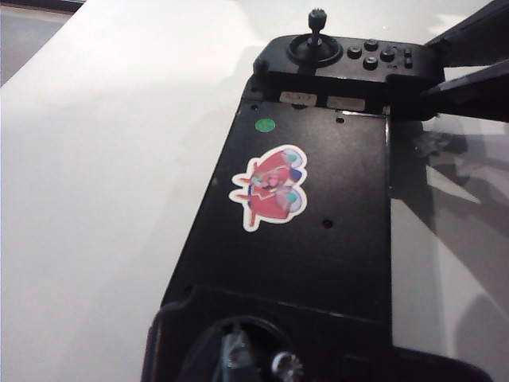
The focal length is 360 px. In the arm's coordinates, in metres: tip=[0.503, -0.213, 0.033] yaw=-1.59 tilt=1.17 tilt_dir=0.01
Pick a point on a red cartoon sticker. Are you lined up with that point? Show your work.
Red cartoon sticker: pixel (271, 196)
Spot straight below the gripper: below the picture
Error right in the picture ≈ 0.012 m
Error up in the picture ≈ 0.069 m
Picture right, in the arm's axes = (cos(yaw), sin(yaw)) = (cos(-1.59), sin(-1.59)) = (-0.019, -1.000)
Picture up, in the arm's axes = (-sin(yaw), cos(yaw)) = (1.000, -0.019)
Move = error right × picture right + error up × picture up = 0.012 × (-0.019, -1.000) + 0.069 × (1.000, -0.019) = (0.069, -0.013) m
Goal = tip + move = (0.503, -0.213) + (0.069, -0.013) = (0.572, -0.226) m
Distance to move = √(0.069² + (-0.013)²) = 0.070 m
Lined up (within 0.02 m)? 0.070 ≥ 0.02, so no
